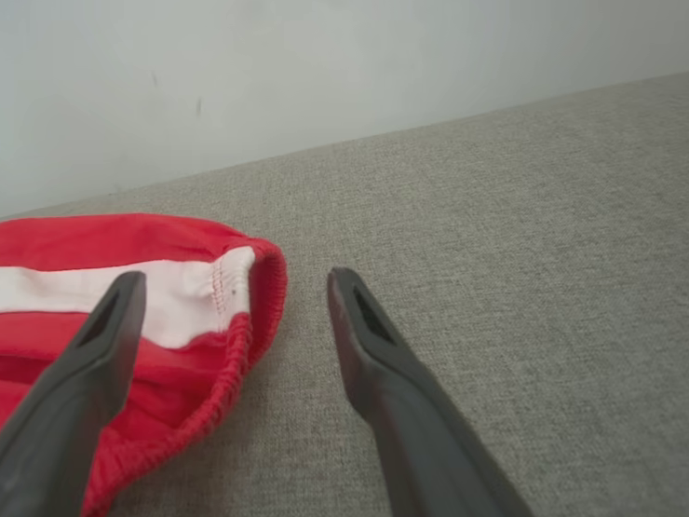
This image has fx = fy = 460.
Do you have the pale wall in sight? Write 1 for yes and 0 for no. 1
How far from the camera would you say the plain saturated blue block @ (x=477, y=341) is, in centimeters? not in view
